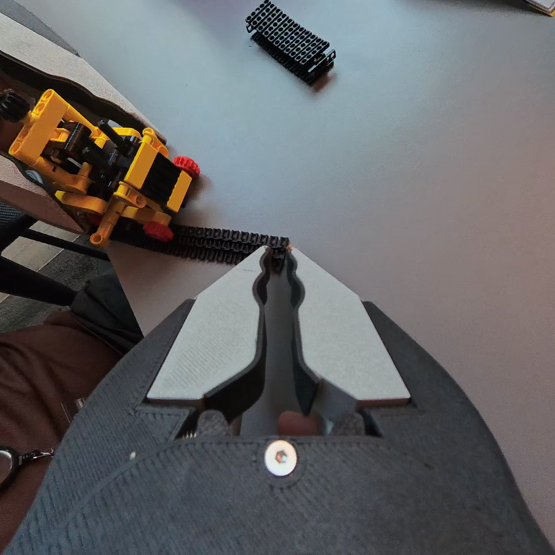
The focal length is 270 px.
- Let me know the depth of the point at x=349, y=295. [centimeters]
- Approximately 9.8 centimeters.
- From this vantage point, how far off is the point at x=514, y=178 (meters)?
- The point at x=514, y=178 sits about 0.131 meters away.
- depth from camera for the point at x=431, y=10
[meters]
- About 0.164 meters from the camera.
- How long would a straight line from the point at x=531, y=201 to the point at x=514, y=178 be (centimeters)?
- Close to 1.4 centimeters.
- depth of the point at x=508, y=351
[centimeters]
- I'd say 11.7 centimeters.
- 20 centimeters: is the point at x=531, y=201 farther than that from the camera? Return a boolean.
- false
